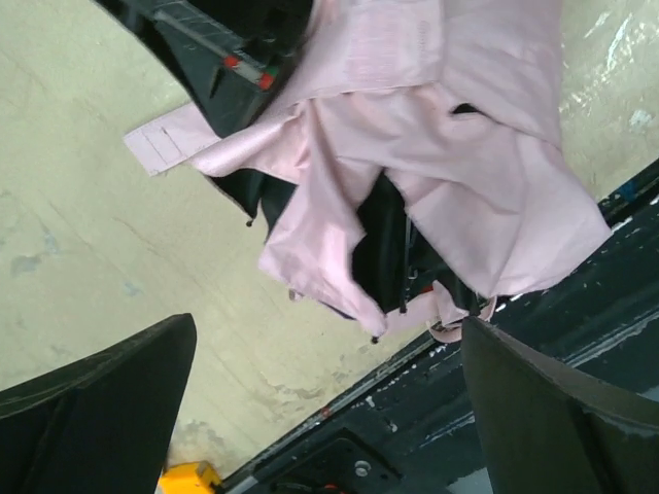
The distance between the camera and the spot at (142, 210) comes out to 31.7 cm.
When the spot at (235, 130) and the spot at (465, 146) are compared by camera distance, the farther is the spot at (235, 130).
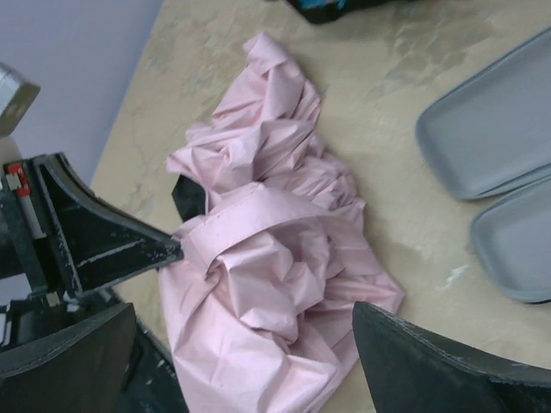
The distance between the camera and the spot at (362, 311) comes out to 13.3 cm.
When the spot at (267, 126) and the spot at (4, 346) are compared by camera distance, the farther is the spot at (4, 346).
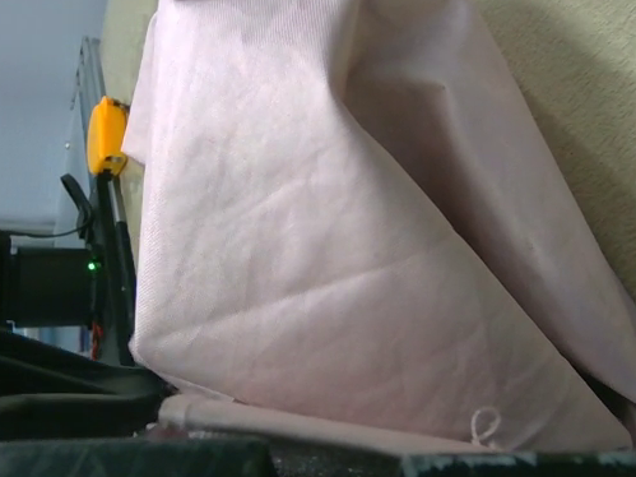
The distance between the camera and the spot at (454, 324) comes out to 8.1 cm.
